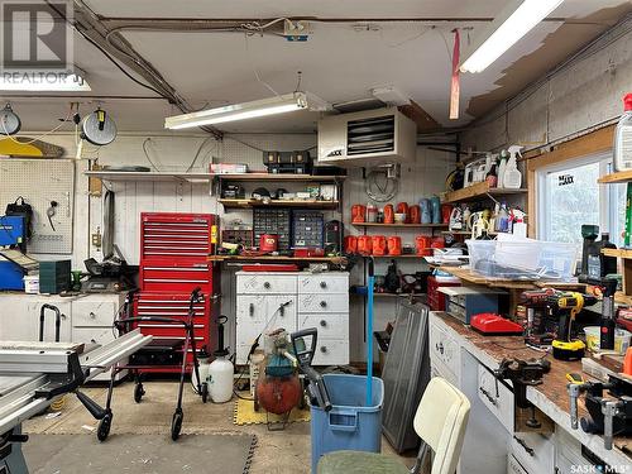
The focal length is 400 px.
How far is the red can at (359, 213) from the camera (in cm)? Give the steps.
Edges: (358, 204), (358, 223)
Physical size ≈ 21.9 cm
Apparent size = 223 - 204 = 19 px
Depth = focal length * physical size / apparent size = 400 * 21.9 / 19 = 461.1 cm
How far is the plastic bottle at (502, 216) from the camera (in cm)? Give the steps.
Edges: (501, 203), (502, 232)
Physical size ≈ 22.6 cm
Apparent size = sqrt((502 - 501)^2 + (232 - 203)^2) = 29 px
Depth = focal length * physical size / apparent size = 400 * 22.6 / 29 = 311.7 cm
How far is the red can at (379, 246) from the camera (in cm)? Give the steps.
Edges: (379, 235), (379, 256)
Physical size ≈ 23.4 cm
Apparent size = 256 - 235 = 21 px
Depth = focal length * physical size / apparent size = 400 * 23.4 / 21 = 445.7 cm
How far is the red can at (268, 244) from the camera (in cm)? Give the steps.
Edges: (268, 234), (268, 253)
Physical size ≈ 20.4 cm
Apparent size = 253 - 234 = 19 px
Depth = focal length * physical size / apparent size = 400 * 20.4 / 19 = 429.5 cm
